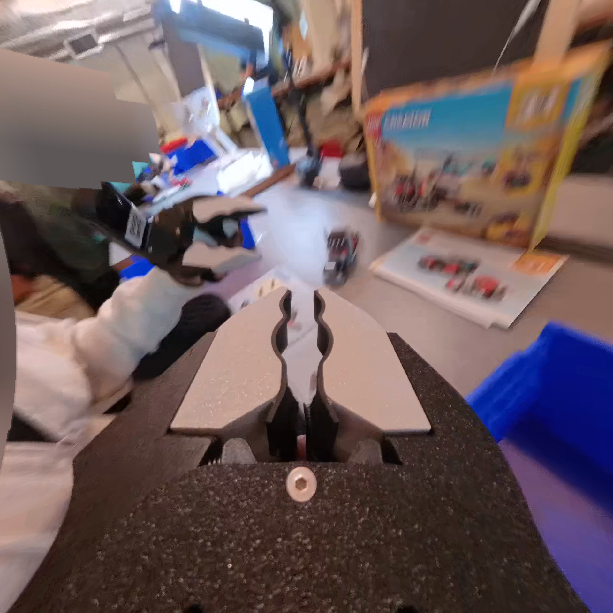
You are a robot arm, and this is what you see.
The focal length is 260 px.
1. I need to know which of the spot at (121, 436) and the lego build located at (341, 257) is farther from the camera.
lego build located at (341, 257)
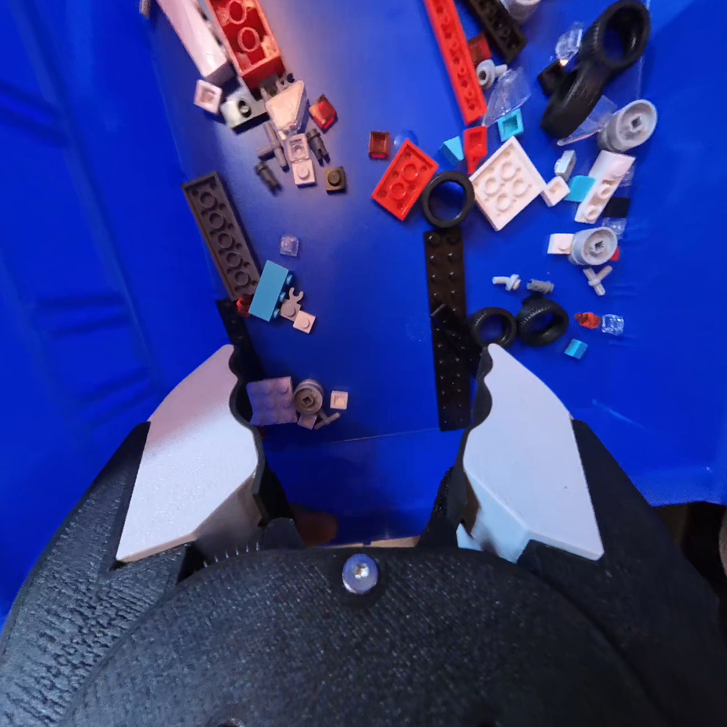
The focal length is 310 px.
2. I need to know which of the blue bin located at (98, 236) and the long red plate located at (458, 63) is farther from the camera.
long red plate
